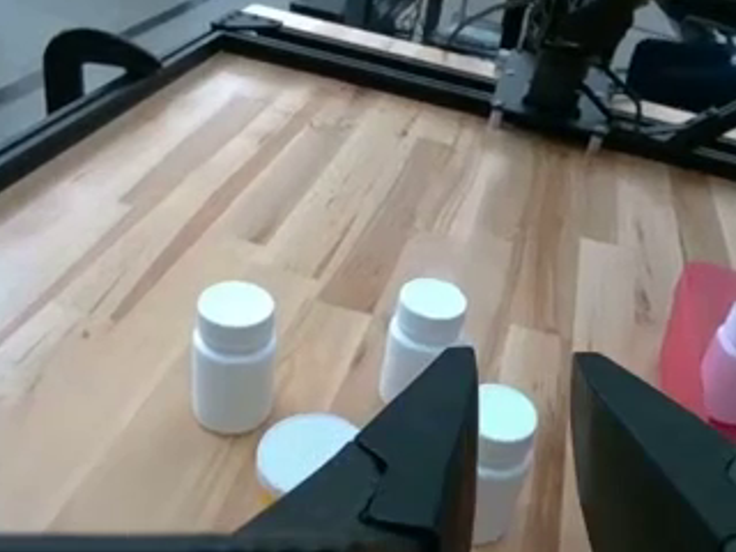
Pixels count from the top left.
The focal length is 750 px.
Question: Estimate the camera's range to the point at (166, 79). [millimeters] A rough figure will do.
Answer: 729 mm.

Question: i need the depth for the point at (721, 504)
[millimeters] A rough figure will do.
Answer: Roughly 62 mm.

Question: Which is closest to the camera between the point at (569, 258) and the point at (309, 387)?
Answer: Looks like the point at (309, 387).

